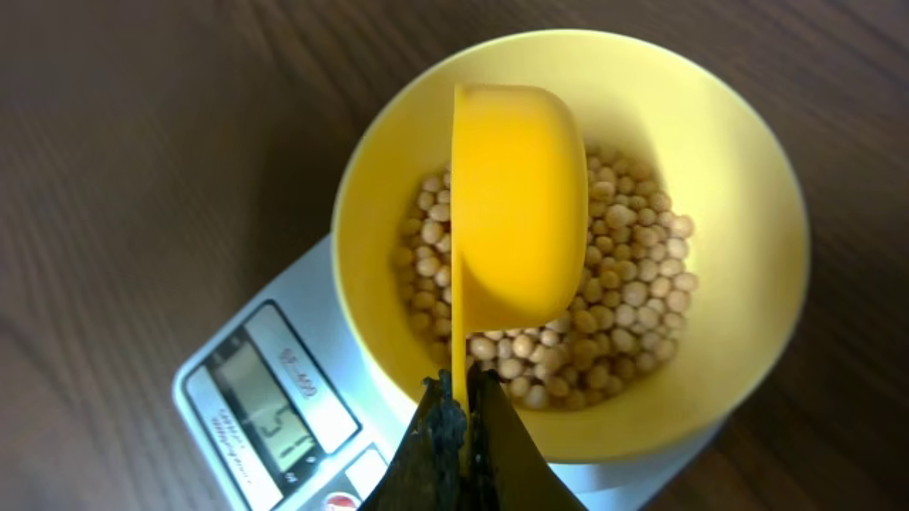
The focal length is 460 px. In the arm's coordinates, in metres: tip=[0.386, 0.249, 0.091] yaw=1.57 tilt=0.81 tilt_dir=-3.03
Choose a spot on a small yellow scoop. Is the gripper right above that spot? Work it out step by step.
Small yellow scoop: at (519, 199)
Spot straight below the gripper: (479, 429)
Gap right in the picture ≈ 0.016 m
Gap up in the picture ≈ 0.042 m
Picture right, in the arm's axes = (cos(yaw), sin(yaw)) = (cos(1.57), sin(1.57)) = (0.001, 1.000)
Picture up, in the arm's axes = (-sin(yaw), cos(yaw)) = (-1.000, 0.001)
Move = gap right × picture right + gap up × picture up = 0.016 × (0.001, 1.000) + 0.042 × (-1.000, 0.001) = (-0.042, 0.016) m
New position = tip + move = (0.386, 0.249) + (-0.042, 0.016) = (0.344, 0.265) m
Distance to move = √((-0.042)² + 0.016²) = 0.045 m
Lined up (within 0.02 m)? 0.045 ≥ 0.02, so no
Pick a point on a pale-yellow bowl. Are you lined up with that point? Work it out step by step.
Pale-yellow bowl: at (739, 185)
Spot straight below the gripper: (479, 429)
Gap right in the picture ≈ 0.077 m
Gap up in the picture ≈ 0.061 m
Picture right, in the arm's axes = (cos(yaw), sin(yaw)) = (cos(1.57), sin(1.57)) = (0.001, 1.000)
Picture up, in the arm's axes = (-sin(yaw), cos(yaw)) = (-1.000, 0.001)
Move = gap right × picture right + gap up × picture up = 0.077 × (0.001, 1.000) + 0.061 × (-1.000, 0.001) = (-0.061, 0.077) m
New position = tip + move = (0.386, 0.249) + (-0.061, 0.077) = (0.325, 0.326) m
Distance to move = √((-0.061)² + 0.077²) = 0.098 m
Lined up (within 0.02 m)? 0.098 ≥ 0.02, so no
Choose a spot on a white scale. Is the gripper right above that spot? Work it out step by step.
White scale: at (263, 391)
Spot straight below the gripper: (479, 429)
Gap right in the picture ≈ -0.086 m
Gap up in the picture ≈ 0.014 m
Picture right, in the arm's axes = (cos(yaw), sin(yaw)) = (cos(1.57), sin(1.57)) = (0.001, 1.000)
Picture up, in the arm's axes = (-sin(yaw), cos(yaw)) = (-1.000, 0.001)
Move = gap right × picture right + gap up × picture up = -0.086 × (0.001, 1.000) + 0.014 × (-1.000, 0.001) = (-0.014, -0.086) m
New position = tip + move = (0.386, 0.249) + (-0.014, -0.086) = (0.372, 0.163) m
Distance to move = √((-0.014)² + (-0.086)²) = 0.087 m
Lined up (within 0.02 m)? 0.087 ≥ 0.02, so no
